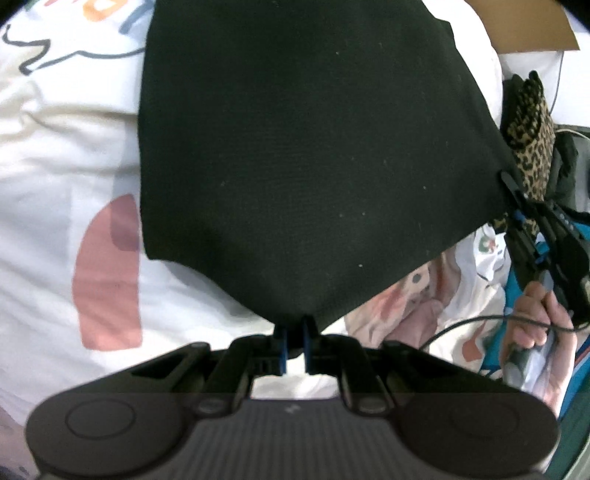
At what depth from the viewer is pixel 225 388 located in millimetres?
65

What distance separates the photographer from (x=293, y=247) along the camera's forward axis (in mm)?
162

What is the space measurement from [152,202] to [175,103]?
57 mm

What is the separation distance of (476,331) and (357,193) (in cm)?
38.8

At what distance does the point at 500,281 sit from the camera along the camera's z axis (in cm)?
38.0

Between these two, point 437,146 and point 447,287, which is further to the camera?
point 447,287

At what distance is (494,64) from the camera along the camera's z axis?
263mm

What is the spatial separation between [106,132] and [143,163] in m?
0.029

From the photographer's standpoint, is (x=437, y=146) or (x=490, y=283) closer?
(x=437, y=146)

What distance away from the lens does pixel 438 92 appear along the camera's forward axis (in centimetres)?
19.7

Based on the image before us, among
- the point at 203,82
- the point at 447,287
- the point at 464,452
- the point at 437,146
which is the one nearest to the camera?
the point at 464,452

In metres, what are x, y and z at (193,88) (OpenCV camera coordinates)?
(-0.057, -0.095, 0.123)

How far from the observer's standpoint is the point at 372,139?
0.182 meters

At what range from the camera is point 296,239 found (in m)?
0.163

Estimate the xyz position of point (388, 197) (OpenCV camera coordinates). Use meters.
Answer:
(0.068, -0.047, 0.195)

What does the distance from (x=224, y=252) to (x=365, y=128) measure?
13.0 centimetres

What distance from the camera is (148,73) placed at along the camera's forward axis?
0.108 m

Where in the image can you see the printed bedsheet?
(55, 185)
